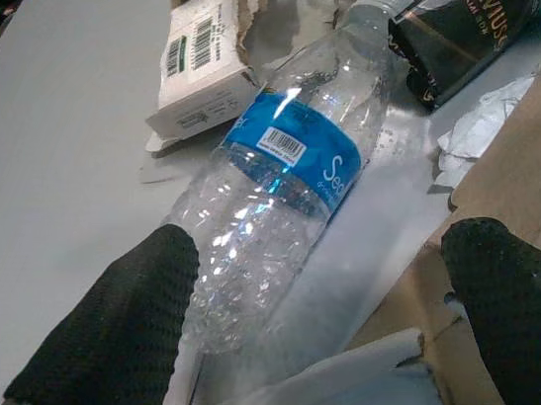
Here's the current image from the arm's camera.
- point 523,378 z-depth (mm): 66
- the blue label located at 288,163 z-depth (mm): 131
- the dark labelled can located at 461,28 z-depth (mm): 140
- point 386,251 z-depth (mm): 136
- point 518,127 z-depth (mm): 132
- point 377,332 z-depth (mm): 124
